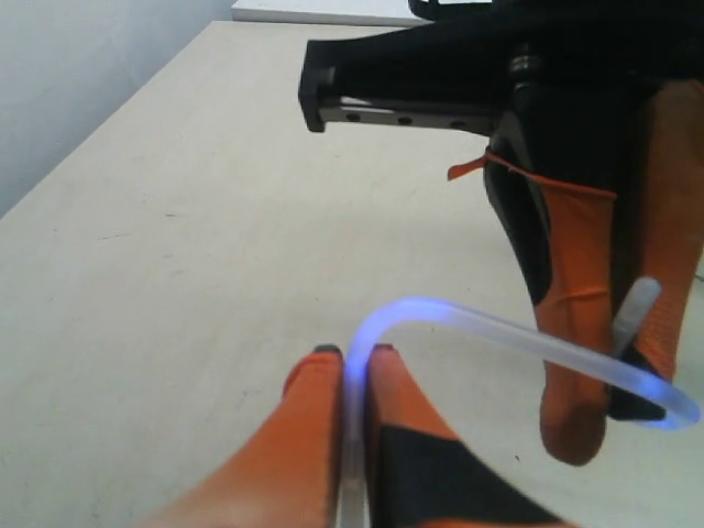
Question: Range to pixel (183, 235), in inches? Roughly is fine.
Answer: 22

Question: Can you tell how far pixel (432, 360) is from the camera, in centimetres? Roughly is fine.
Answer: 42

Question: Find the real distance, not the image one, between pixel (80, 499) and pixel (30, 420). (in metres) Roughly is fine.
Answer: 0.09

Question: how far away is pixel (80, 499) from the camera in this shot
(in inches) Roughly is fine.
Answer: 14

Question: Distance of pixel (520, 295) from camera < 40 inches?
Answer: yes

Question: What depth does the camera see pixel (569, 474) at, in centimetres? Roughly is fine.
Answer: 35

